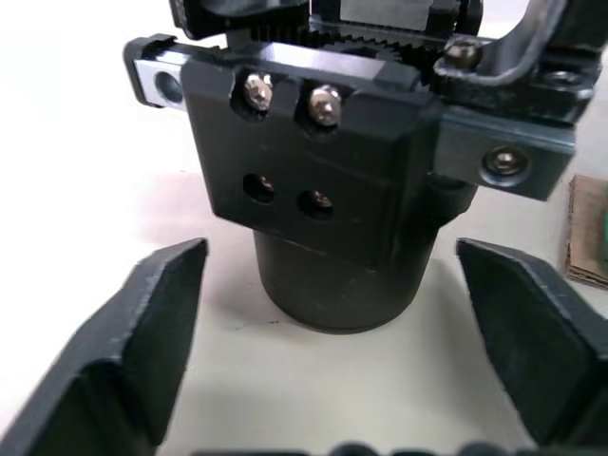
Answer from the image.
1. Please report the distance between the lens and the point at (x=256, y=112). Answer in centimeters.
6.0 cm
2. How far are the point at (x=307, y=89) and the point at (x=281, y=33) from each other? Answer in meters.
0.026 m
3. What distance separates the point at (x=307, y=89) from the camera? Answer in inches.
2.2 in
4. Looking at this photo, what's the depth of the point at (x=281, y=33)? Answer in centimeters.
7.3 cm
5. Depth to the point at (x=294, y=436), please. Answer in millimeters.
80 mm
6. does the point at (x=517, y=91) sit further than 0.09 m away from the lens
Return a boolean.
false
